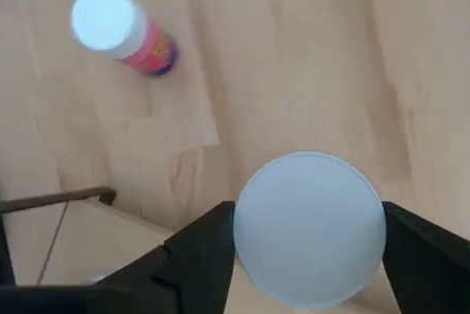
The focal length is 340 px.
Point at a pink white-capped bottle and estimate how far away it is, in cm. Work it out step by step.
Location: (115, 29)
Opposite edges: (107, 55), (143, 10)
Size in the image = sqrt((143 - 107)^2 + (55 - 10)^2) = 58 px
Physical size: about 3.6 cm
Distance from the camera = focal length * physical size / size in the image = 340 * 3.6 / 58 = 21.1 cm
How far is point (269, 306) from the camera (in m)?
0.220
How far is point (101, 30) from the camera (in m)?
0.195
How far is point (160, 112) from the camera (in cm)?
27.1
